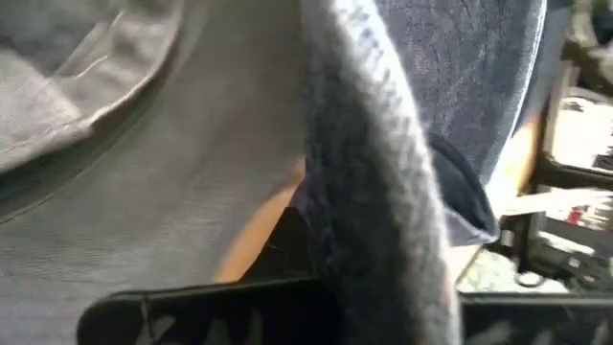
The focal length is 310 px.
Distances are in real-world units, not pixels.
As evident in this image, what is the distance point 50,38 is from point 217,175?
6.7cm

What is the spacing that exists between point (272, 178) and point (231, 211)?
2.5 cm

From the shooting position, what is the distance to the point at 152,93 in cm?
10.2

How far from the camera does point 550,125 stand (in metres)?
0.515

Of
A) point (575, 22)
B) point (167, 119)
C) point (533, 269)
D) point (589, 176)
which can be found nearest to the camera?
point (167, 119)

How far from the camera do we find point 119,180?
0.347 ft

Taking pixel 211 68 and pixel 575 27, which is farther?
pixel 575 27

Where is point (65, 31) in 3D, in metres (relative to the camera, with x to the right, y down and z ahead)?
(-0.069, -0.041, 0.087)

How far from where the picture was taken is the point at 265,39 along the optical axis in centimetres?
12.5

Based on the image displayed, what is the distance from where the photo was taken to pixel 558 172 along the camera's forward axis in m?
0.541

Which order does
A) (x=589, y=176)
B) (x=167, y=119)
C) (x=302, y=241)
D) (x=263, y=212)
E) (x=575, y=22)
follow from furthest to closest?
(x=589, y=176), (x=575, y=22), (x=263, y=212), (x=167, y=119), (x=302, y=241)

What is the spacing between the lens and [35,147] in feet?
0.244

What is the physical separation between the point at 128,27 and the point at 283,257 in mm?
85

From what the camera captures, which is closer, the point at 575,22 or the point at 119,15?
the point at 119,15

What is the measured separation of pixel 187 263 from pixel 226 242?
1.9cm

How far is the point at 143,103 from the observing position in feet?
0.330

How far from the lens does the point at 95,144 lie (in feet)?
0.305

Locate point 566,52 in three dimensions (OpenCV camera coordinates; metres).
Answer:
(0.378, -0.180, 0.449)

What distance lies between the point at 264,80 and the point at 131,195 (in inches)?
2.67

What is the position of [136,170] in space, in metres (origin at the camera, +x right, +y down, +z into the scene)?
(-0.061, -0.002, 0.109)

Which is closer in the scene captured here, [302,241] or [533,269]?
[302,241]

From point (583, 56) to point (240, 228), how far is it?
55.2 centimetres

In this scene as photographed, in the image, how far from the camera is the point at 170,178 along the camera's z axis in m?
0.117
